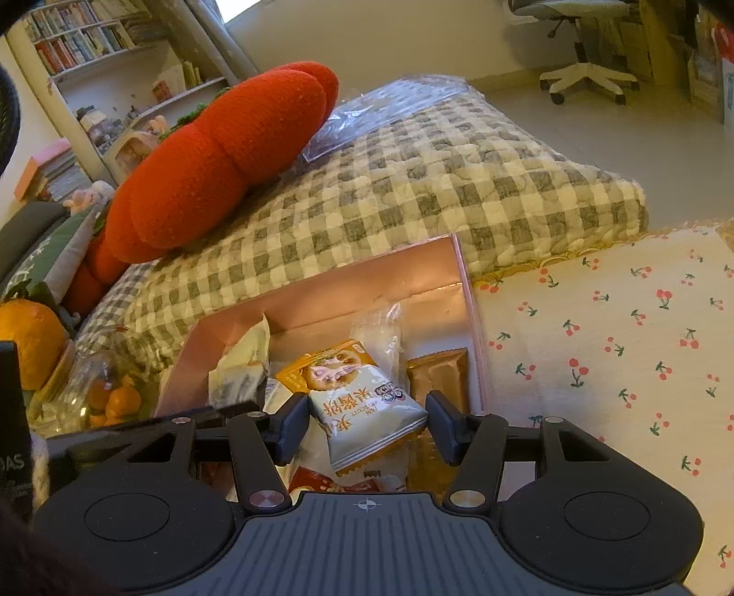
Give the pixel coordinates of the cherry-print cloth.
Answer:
[620, 344]

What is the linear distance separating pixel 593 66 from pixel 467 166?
1.65m

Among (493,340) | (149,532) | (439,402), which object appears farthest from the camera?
(493,340)

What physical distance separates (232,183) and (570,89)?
69.70 inches

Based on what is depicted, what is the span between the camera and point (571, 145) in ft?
3.12

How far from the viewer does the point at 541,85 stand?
4.383ft

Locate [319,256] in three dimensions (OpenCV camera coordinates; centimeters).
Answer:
(-4.0, -4.9, 27.7)

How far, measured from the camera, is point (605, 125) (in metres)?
0.95

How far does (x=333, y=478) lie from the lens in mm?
156

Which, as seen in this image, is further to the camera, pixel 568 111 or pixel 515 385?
pixel 568 111

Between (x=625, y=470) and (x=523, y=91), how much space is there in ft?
6.62

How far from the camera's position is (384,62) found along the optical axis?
1.57 metres

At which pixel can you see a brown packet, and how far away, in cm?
[438,376], 19.8 cm

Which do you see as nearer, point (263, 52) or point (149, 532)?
point (149, 532)

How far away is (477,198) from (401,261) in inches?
2.99

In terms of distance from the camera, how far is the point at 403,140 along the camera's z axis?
308 mm

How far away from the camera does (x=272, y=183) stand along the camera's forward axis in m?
0.38

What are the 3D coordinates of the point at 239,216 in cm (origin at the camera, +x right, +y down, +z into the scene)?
(-14.6, -11.4, 36.0)

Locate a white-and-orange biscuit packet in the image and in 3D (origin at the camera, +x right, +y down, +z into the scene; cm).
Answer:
(363, 404), at (-0.2, 3.5, 13.4)

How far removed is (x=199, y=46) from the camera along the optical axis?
130.0cm
